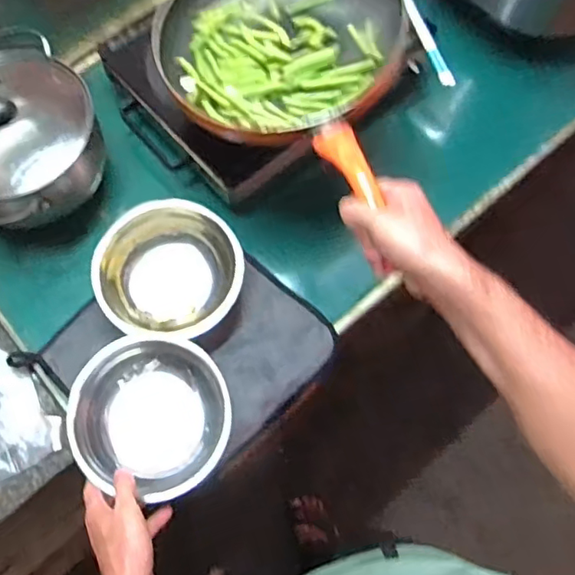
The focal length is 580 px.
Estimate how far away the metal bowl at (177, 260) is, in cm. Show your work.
Opposite edges: (90, 268), (245, 268)
Actual size ~ 20.1 cm
Apparent size = 245 - 90 = 155 px
Distance from the camera = focal length * actual size / apparent size = 580 * 20.1 / 155 = 75.2 cm
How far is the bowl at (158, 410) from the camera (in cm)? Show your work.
Opposite edges: (149, 336), (149, 505)
Actual size ~ 20.1 cm
Apparent size = 505 - 336 = 169 px
Distance from the camera = focal length * actual size / apparent size = 580 * 20.1 / 169 = 69.0 cm
